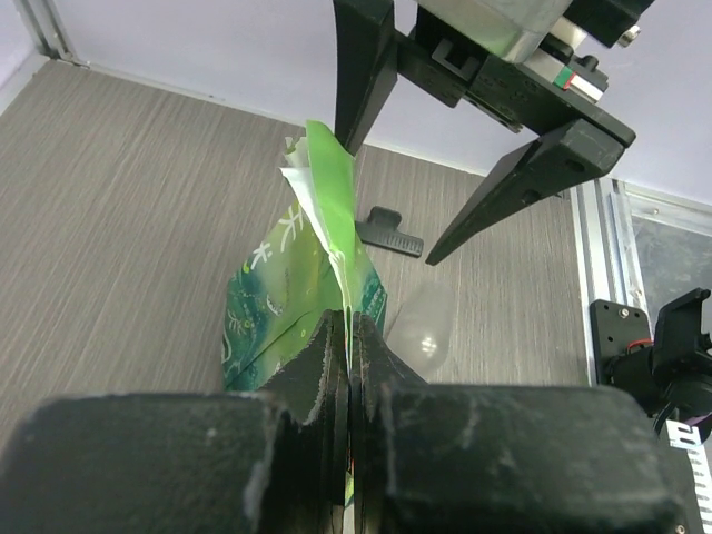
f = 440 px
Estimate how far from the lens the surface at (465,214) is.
Around 229 millimetres
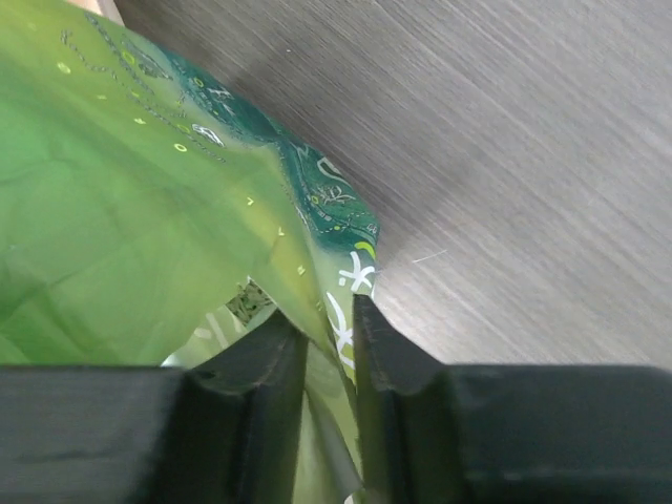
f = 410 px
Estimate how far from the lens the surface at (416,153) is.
Around 312 millimetres
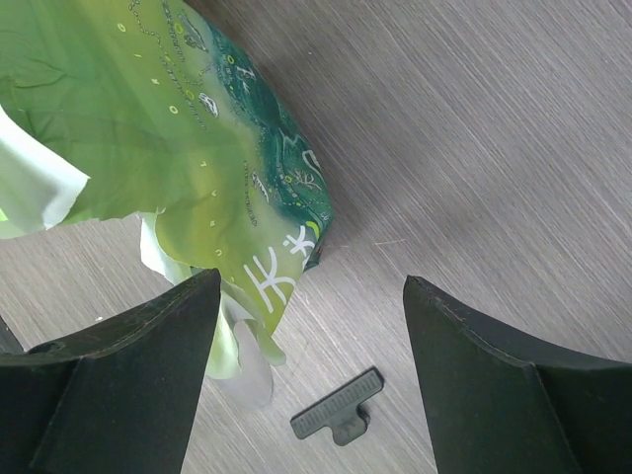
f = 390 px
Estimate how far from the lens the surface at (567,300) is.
Around 339 millimetres
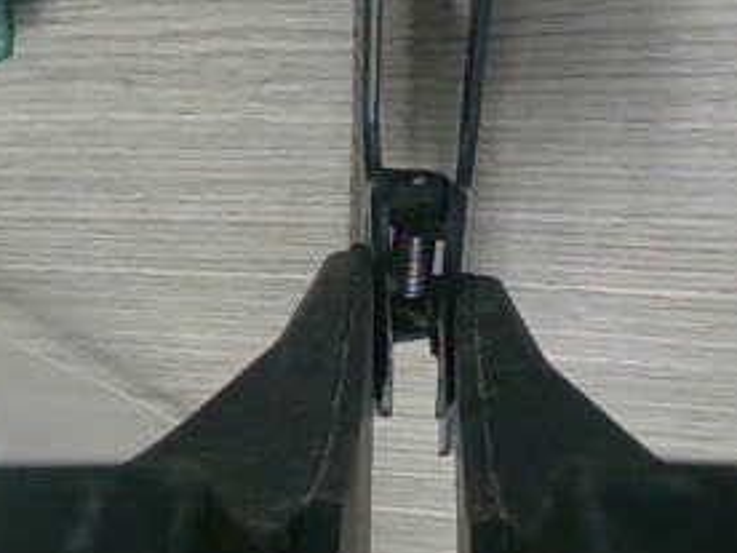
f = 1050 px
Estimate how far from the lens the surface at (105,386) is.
Around 241 millimetres
